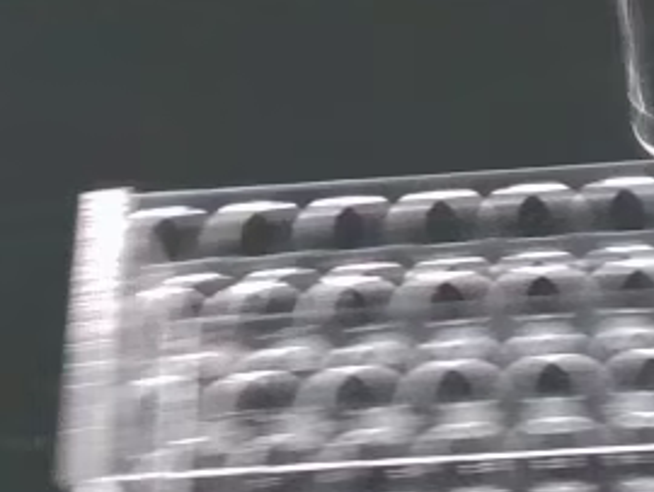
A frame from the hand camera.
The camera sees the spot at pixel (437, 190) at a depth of 46 centimetres.
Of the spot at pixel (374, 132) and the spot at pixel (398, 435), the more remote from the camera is the spot at pixel (374, 132).
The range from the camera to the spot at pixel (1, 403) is 45 centimetres.
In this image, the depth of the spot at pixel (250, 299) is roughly 43 centimetres.
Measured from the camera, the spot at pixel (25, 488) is 43 centimetres away.
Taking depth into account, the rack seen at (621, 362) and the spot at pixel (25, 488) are 17 centimetres apart.
